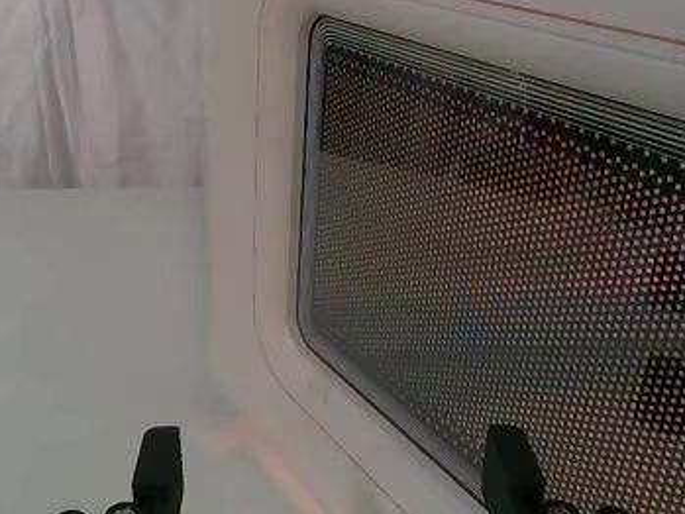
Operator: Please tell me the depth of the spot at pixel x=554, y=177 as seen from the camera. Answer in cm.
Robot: 19.3 cm
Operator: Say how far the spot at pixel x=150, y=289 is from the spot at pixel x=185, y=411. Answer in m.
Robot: 0.123 m
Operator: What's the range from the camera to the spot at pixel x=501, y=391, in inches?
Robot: 9.0 in
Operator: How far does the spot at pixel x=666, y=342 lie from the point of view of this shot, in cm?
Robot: 18.2 cm
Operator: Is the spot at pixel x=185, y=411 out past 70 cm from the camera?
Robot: No
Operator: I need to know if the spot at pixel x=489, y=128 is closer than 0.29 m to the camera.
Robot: Yes
